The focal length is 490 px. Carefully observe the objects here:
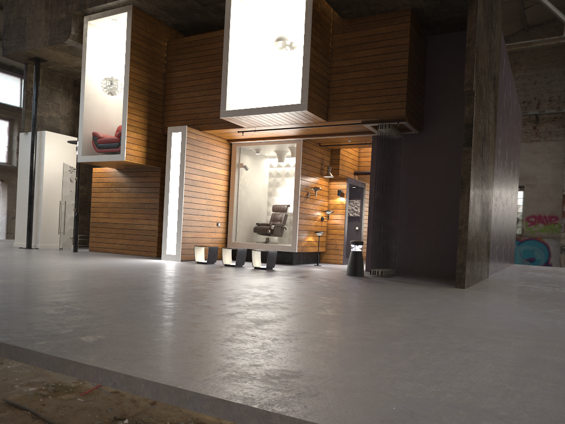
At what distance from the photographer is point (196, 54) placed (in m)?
11.6

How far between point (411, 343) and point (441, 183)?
7.22 meters

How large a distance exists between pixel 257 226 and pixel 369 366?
33.7 feet

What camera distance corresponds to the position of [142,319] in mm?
4018

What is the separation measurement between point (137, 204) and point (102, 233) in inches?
58.1

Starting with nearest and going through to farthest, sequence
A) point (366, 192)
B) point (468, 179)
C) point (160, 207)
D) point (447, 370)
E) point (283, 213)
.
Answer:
point (447, 370) < point (468, 179) < point (160, 207) < point (283, 213) < point (366, 192)

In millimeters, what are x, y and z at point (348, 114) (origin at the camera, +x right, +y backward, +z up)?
(1307, -9688, 2415)

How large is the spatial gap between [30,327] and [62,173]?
11383 millimetres

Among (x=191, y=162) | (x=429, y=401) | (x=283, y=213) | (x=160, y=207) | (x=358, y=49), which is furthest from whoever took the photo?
(x=283, y=213)

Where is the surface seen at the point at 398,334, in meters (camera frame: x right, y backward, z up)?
(0.93, -3.91, -0.79)

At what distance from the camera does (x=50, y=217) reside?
531 inches

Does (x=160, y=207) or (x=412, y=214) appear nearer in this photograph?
(x=412, y=214)

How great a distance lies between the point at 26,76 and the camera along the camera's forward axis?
44.2 feet

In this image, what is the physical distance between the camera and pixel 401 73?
9.19 metres

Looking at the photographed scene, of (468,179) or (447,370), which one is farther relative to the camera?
(468,179)

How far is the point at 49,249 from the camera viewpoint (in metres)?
13.4

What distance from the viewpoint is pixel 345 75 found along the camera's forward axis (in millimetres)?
9736

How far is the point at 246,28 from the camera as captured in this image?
1050cm

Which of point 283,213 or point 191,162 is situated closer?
point 191,162

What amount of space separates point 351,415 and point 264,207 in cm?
1188

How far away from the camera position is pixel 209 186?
1189cm

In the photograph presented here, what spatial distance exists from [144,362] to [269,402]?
90 cm

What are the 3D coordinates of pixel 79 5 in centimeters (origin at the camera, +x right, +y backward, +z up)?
(-477, -1150, 542)
